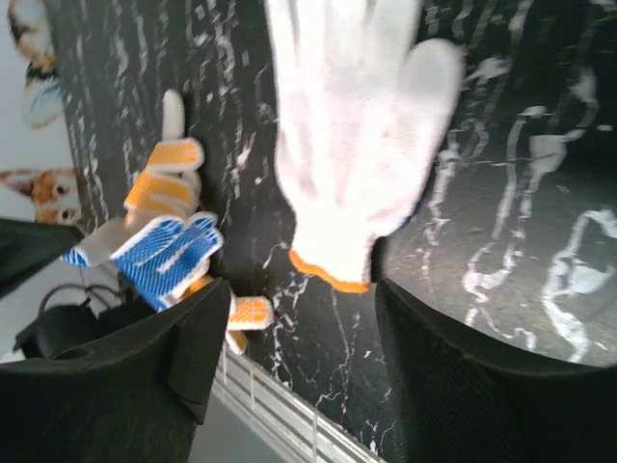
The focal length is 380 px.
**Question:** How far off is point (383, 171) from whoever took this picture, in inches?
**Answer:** 9

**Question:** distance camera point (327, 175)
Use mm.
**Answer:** 255

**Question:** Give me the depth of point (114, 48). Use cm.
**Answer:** 43

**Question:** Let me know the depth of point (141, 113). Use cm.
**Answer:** 43

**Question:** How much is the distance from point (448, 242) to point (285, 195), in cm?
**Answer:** 12

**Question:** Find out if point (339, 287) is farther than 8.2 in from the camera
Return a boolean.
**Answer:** true

